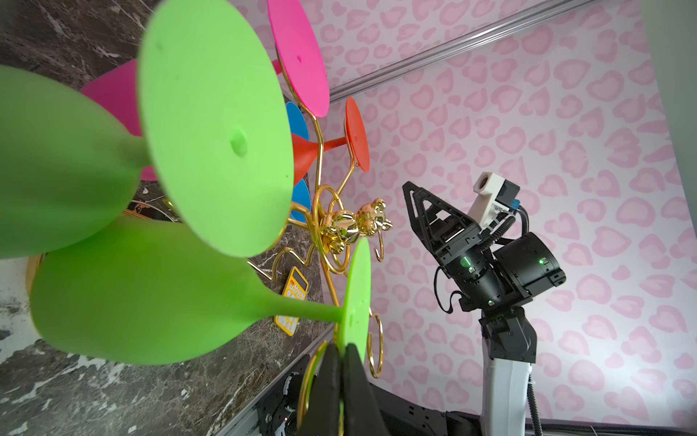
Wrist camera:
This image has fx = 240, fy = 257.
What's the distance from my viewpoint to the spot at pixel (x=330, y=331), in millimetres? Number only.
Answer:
798
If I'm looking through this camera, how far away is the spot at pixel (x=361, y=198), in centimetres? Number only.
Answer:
84.7
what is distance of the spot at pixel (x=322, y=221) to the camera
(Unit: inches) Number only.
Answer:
7.3
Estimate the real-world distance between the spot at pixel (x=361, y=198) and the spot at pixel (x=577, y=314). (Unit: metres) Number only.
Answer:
0.657
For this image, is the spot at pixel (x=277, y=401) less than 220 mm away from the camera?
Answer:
No
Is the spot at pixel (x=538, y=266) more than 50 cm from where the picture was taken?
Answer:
No
